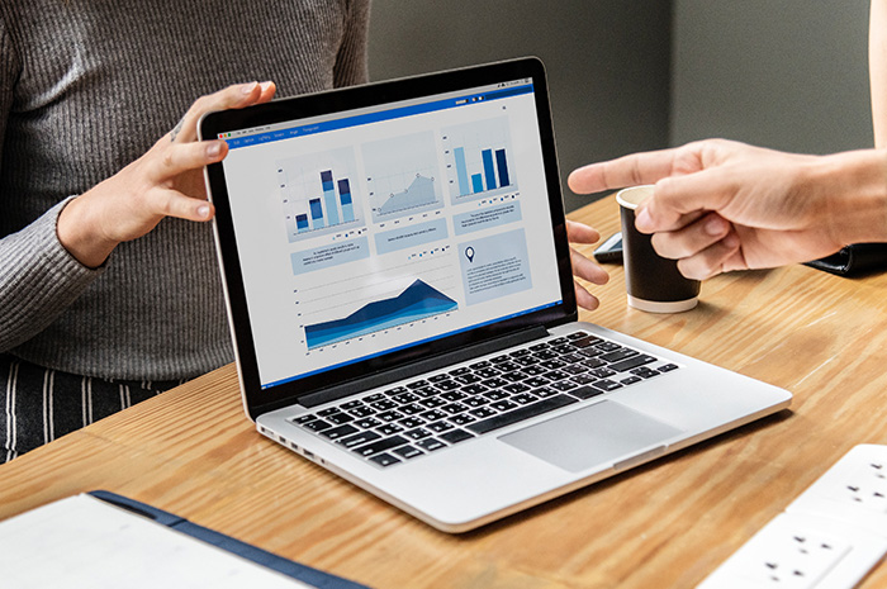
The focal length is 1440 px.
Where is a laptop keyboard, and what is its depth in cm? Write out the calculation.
Pixel: (482, 397)
Endpoints: (295, 423), (676, 366)
Apparent size = sqrt((676 - 295)^2 + (423 - 366)^2) = 385 px
Physical size: about 26.2 cm
Distance = focal length * physical size / apparent size = 1440 * 26.2 / 385 = 98.0 cm
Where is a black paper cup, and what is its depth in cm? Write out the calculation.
Pixel: (650, 266)
Endpoints: (620, 190), (670, 312)
Apparent size = sqrt((670 - 620)^2 + (312 - 190)^2) = 132 px
Physical size: about 10.7 cm
Distance = focal length * physical size / apparent size = 1440 * 10.7 / 132 = 116.7 cm
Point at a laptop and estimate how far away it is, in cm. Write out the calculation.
Pixel: (437, 302)
Endpoints: (209, 114), (625, 469)
Apparent size = sqrt((625 - 209)^2 + (469 - 114)^2) = 547 px
Physical size: about 38.1 cm
Distance = focal length * physical size / apparent size = 1440 * 38.1 / 547 = 100.3 cm
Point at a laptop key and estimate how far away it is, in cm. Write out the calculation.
Pixel: (521, 413)
Endpoints: (468, 428), (575, 399)
Apparent size = sqrt((575 - 468)^2 + (428 - 399)^2) = 111 px
Physical size: about 7.4 cm
Distance = focal length * physical size / apparent size = 1440 * 7.4 / 111 = 96.0 cm
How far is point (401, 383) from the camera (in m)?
1.01
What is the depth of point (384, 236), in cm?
102.5
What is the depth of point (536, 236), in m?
1.09
